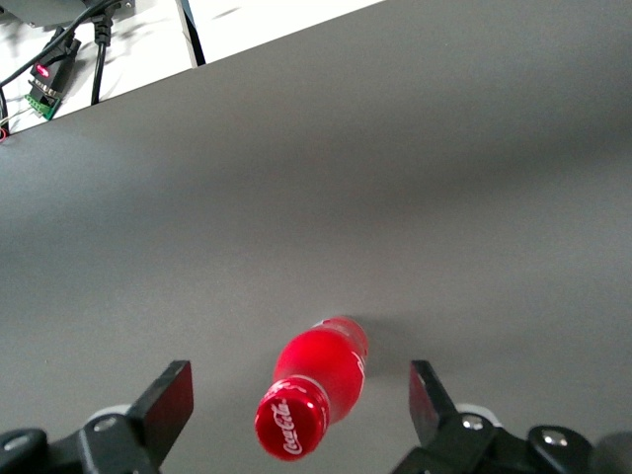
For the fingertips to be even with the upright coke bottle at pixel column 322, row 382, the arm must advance 0.017 m.
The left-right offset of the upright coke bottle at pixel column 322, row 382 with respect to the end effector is 0.010 m right.
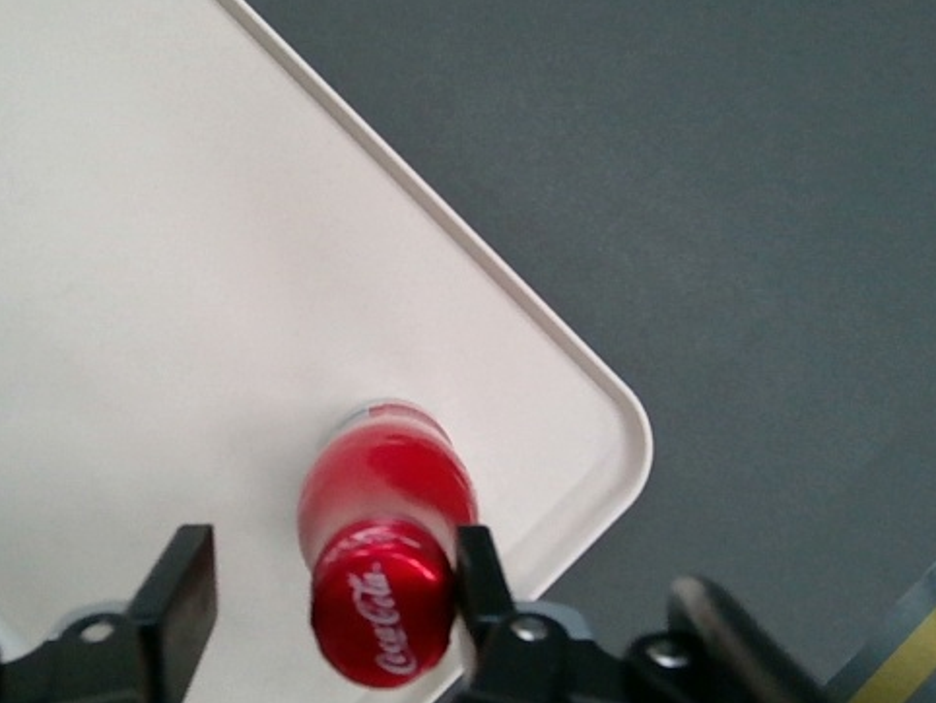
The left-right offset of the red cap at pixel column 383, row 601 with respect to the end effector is 0.012 m right.
